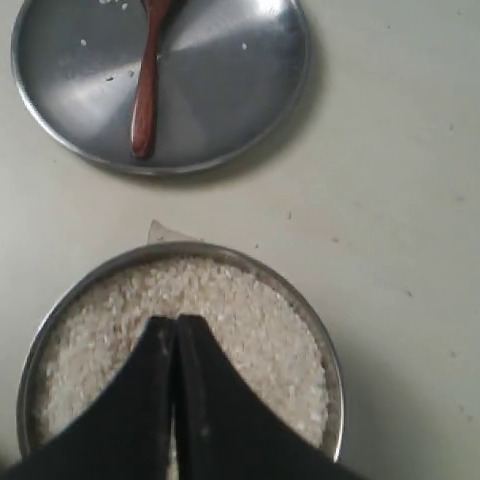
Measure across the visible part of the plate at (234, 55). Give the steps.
True span ~ 18.5 cm
Opposite edges: (18, 87), (301, 87)
Apparent span = 301 - 18 = 283 px
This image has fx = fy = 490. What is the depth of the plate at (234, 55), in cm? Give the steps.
Depth = focal length * true span / apparent span = 490 * 18.5 / 283 = 32.0 cm
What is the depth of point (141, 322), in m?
0.232
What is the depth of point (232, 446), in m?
0.066
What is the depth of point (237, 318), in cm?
23.1
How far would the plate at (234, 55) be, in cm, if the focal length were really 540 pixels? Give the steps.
Depth = focal length * true span / apparent span = 540 * 18.5 / 283 = 35.3 cm
